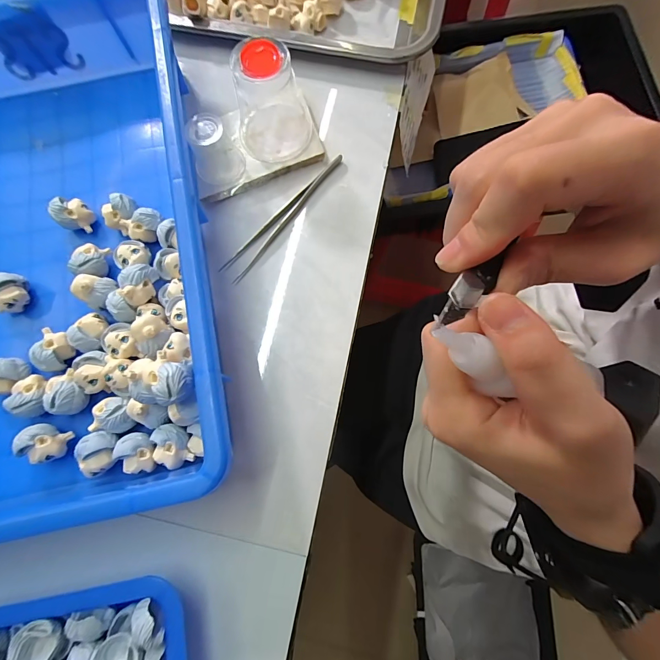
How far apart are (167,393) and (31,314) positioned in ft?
0.541

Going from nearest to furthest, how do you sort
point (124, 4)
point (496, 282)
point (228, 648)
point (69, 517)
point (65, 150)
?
point (496, 282) → point (69, 517) → point (228, 648) → point (124, 4) → point (65, 150)

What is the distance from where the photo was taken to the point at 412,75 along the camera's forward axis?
0.309 m

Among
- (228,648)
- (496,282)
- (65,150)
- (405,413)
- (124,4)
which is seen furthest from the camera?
(405,413)

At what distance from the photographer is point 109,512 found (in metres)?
0.171

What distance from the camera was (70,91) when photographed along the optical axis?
30.0 cm

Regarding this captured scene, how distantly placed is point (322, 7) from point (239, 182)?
18.8 cm

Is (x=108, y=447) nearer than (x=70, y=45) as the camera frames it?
Yes

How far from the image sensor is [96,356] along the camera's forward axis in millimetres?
229

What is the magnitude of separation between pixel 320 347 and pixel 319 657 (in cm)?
95.1

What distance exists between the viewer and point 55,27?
0.868 feet

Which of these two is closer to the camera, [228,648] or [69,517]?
[69,517]

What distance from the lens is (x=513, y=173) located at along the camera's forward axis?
0.105 m

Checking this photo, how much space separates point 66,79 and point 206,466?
36.0cm

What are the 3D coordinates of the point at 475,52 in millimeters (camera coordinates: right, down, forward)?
(228, -437, 532)

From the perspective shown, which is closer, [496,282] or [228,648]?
[496,282]

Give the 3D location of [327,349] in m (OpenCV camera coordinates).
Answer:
(-0.002, 0.014, 0.250)

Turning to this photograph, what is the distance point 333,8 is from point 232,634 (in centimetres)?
49.2

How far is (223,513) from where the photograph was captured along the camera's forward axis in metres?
0.224

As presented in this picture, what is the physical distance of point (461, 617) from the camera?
83.1cm

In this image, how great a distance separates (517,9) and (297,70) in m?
2.252

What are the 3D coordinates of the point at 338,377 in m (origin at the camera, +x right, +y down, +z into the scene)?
(0.006, 0.035, 0.246)

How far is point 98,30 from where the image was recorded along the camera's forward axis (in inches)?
10.71
